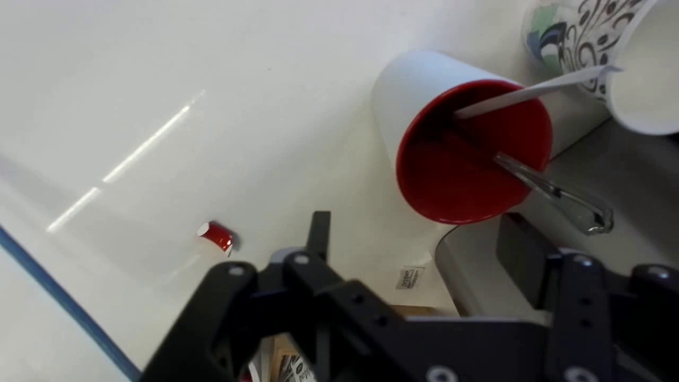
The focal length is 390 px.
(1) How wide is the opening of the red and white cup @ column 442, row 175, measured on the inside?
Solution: 81 millimeters
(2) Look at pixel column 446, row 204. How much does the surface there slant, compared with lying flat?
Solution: 87°
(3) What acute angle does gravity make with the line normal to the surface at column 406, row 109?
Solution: 84°
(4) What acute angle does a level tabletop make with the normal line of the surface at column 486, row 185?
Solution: 4°
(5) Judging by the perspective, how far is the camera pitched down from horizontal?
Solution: 57°
